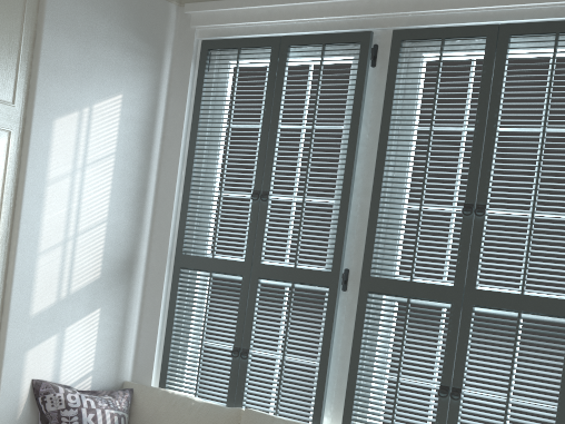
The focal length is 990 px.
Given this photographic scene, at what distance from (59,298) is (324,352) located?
1134 mm

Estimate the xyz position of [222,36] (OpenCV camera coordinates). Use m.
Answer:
(-0.27, -0.78, 4.47)

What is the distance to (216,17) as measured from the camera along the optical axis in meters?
4.48

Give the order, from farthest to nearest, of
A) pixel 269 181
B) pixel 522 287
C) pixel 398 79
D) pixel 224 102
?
pixel 224 102 → pixel 269 181 → pixel 398 79 → pixel 522 287

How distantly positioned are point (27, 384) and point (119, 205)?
90 centimetres

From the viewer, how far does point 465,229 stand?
3671mm

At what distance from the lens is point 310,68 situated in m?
4.24

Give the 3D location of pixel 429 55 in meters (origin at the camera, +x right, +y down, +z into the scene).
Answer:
(0.57, -0.60, 3.95)

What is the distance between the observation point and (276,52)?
13.9 ft

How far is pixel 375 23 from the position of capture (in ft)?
13.3

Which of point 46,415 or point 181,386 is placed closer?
point 46,415

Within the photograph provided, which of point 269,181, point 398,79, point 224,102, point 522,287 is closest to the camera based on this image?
point 522,287

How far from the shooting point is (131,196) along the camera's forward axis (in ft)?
14.5

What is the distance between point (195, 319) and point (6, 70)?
133 cm

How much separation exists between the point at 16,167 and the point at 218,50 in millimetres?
1076

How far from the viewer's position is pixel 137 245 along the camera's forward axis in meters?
4.47

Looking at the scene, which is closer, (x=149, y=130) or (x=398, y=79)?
(x=398, y=79)

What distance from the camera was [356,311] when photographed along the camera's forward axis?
12.7 feet

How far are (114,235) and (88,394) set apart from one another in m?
0.71

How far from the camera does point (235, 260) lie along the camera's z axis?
423 centimetres

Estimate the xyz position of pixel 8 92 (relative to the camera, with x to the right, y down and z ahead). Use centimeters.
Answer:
(-107, -47, 385)

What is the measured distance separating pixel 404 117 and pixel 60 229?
57.9 inches
